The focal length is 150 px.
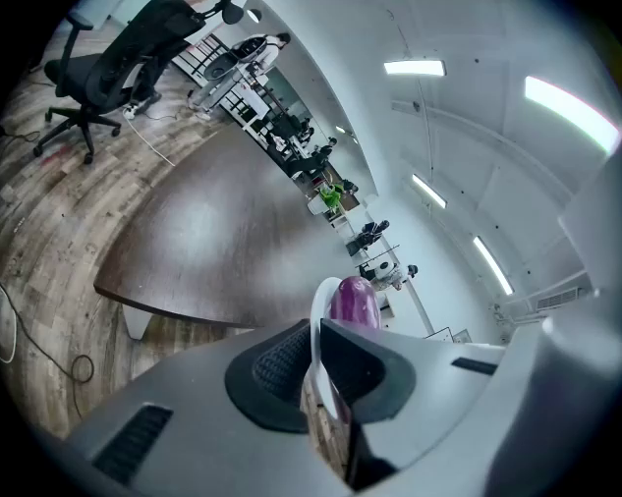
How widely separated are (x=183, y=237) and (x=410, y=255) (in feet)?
16.334

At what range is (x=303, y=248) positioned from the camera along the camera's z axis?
1.664ft

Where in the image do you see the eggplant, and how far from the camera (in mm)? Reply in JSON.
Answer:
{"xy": [352, 303], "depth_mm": 127}

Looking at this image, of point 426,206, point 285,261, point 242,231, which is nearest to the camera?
point 242,231

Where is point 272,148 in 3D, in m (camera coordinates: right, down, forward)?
(-0.629, -1.632, 2.124)

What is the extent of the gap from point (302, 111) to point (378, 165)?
9.798 feet

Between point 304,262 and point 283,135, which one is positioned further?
point 283,135

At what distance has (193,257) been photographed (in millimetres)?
170

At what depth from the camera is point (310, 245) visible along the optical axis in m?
0.583

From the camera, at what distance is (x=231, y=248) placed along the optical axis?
24.0cm

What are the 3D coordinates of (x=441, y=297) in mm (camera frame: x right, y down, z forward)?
(3657, 1371, 3246)

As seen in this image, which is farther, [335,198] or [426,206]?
[426,206]

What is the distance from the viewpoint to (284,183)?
710 millimetres

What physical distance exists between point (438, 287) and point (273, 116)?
6124mm

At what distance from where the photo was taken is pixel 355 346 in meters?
0.068

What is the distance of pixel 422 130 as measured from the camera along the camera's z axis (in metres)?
2.453

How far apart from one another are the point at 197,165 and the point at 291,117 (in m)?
3.455

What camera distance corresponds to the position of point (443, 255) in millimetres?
3524
